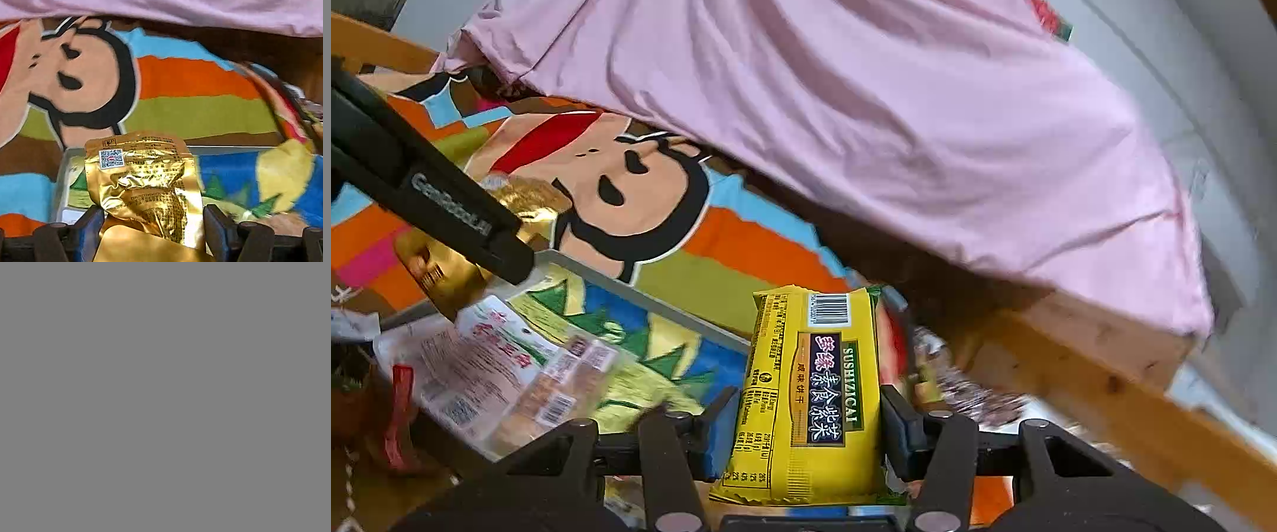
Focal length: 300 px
With the crinkled gold foil snack pouch @ (147, 194) as zero, what's the depth of the spot at (12, 76)? Roughly is fine.
10 in

What's the distance from my viewpoint to the spot at (199, 6)? Roughly is fine.
23 in

Between the spot at (170, 121) and the spot at (189, 246), which is at greater depth?
the spot at (170, 121)

Pick the nearer of the spot at (246, 121) and the spot at (194, 197).
the spot at (194, 197)

